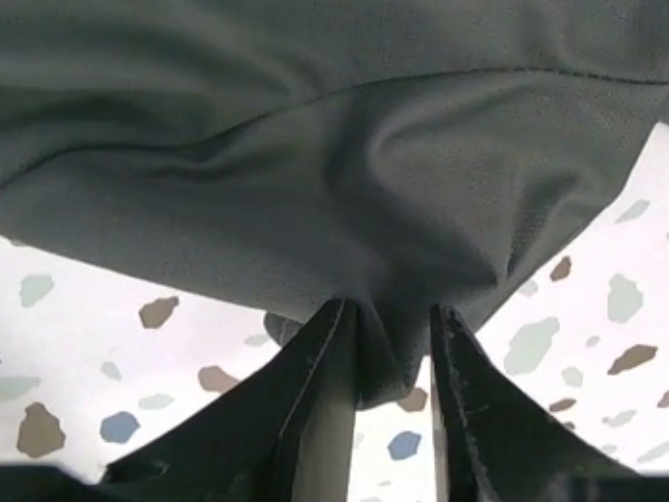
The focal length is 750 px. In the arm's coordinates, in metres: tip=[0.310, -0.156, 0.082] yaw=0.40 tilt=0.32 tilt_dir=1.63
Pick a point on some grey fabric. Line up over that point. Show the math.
Grey fabric: pixel (273, 16)
Spot straight below the gripper: (373, 161)
Gap right in the picture ≈ -0.024 m
Gap up in the picture ≈ 0.038 m
Picture right, in the arm's axes = (cos(yaw), sin(yaw)) = (cos(0.40), sin(0.40)) = (0.921, 0.389)
Picture up, in the arm's axes = (-sin(yaw), cos(yaw)) = (-0.389, 0.921)
Move = gap right × picture right + gap up × picture up = -0.024 × (0.921, 0.389) + 0.038 × (-0.389, 0.921) = (-0.037, 0.026) m
Goal = tip + move = (0.310, -0.156) + (-0.037, 0.026) = (0.273, -0.130) m
Distance to move = √((-0.037)² + 0.026²) = 0.045 m
Lined up before moving (within 0.02 m)? 0.045 ≥ 0.02, so no
